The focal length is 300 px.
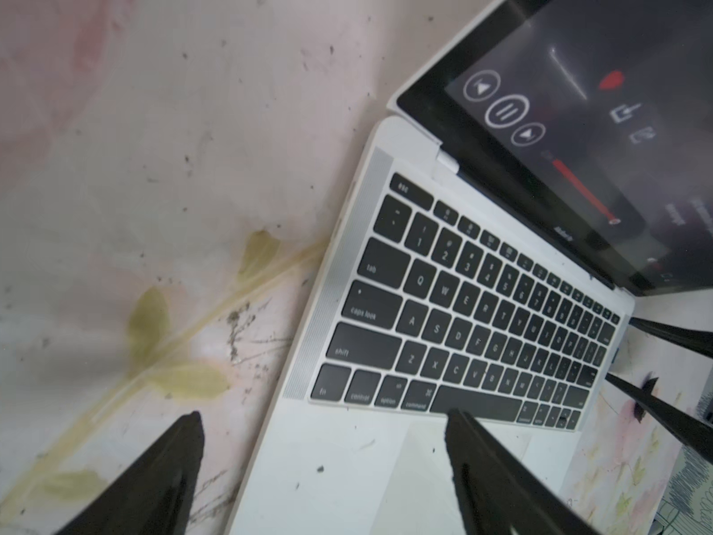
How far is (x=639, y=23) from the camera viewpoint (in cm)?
9.4

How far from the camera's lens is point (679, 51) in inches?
4.00

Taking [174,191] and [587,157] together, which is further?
[587,157]

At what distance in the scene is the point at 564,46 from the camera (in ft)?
0.330

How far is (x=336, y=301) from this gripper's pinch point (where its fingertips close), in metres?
0.049

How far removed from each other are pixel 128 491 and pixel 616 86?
0.182 metres

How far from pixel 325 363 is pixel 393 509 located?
0.111 meters

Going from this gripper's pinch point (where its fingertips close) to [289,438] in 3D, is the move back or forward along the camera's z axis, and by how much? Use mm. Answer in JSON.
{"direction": "forward", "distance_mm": 38}

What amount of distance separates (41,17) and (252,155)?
6.1 cm

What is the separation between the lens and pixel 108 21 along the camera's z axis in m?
0.075

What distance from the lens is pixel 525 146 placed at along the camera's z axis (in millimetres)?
141

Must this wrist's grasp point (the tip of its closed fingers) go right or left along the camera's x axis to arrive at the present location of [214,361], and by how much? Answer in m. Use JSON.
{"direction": "left", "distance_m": 0.045}

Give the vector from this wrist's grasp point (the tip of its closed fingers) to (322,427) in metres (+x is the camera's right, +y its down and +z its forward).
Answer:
(-0.006, 0.022, 0.046)

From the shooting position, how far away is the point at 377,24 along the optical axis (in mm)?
118

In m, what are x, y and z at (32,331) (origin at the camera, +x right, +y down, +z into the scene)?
(-0.098, 0.018, 0.080)

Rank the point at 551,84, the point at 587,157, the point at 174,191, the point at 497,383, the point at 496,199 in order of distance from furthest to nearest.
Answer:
the point at 497,383 > the point at 496,199 > the point at 587,157 > the point at 551,84 > the point at 174,191

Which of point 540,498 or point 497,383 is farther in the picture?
point 497,383

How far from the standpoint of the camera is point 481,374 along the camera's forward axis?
196 mm

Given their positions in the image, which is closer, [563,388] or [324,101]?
[324,101]

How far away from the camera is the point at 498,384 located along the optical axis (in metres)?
0.209

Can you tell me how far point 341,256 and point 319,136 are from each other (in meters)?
0.045

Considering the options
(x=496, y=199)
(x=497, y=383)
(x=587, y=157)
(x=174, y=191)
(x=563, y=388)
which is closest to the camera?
(x=174, y=191)

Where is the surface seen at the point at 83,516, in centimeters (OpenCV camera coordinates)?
(-5.5, 4.7, 5.6)

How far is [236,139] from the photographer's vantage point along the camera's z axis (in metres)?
0.099

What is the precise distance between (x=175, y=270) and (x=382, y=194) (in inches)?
3.36

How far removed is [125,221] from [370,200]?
8.9 cm

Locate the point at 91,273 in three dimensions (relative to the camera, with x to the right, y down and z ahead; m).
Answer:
(-0.083, 0.002, 0.085)
